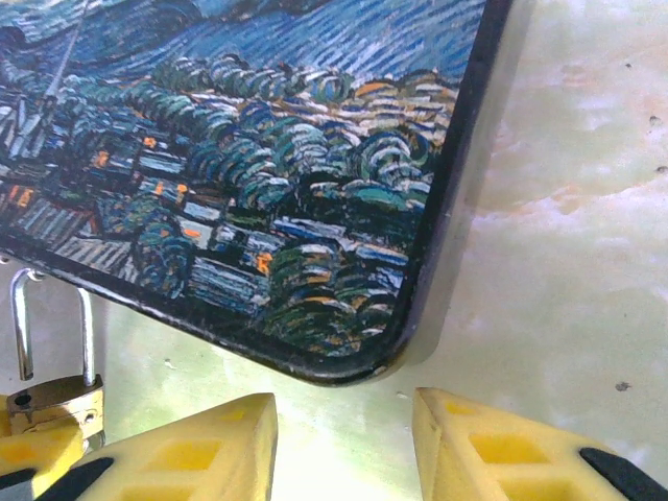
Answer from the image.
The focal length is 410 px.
Question: Relative to the camera, is point x=375, y=154 nearer than point x=97, y=380? (Y/N)
Answer: Y

Question: How far away from the viewer does point x=123, y=362 sit in mm?
Answer: about 178 millimetres

Question: Depth of point x=41, y=353 from the viewer in mm?
Answer: about 194 millimetres

Question: Tell me the distance from the camera to point x=85, y=414. Use mm.
Answer: about 160 millimetres

Question: quick q: point x=473, y=113 under 40 millimetres from the cam? (Y/N)
Answer: N

